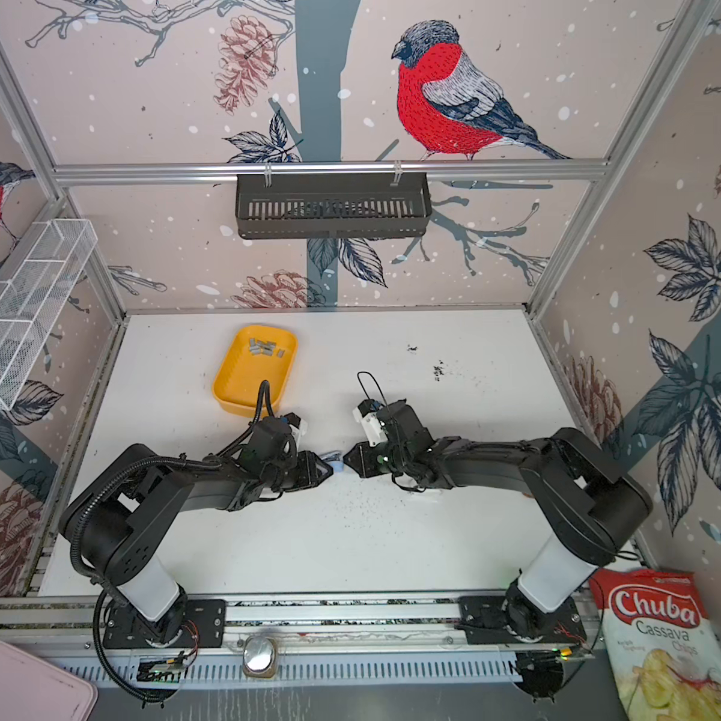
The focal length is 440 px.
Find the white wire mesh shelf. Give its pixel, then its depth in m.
(17, 310), 0.801 m
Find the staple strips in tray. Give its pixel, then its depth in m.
(256, 346), 1.147 m
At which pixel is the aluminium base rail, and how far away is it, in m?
(447, 638), 0.732 m
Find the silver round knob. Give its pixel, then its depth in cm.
(258, 648), 63.3 cm
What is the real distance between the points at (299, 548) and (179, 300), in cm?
75.8
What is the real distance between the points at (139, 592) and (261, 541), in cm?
31.7
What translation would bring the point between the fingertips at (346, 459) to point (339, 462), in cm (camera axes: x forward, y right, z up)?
-0.8, -1.6, -0.4
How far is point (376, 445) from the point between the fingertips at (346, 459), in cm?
10.6
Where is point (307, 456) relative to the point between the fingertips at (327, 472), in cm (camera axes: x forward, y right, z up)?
-8.6, -4.0, 5.5
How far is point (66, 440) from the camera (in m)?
1.03
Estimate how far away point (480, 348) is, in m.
1.15
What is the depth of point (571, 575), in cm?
54.6
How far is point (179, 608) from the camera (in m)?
0.66
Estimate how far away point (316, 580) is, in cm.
79.8
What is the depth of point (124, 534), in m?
0.46
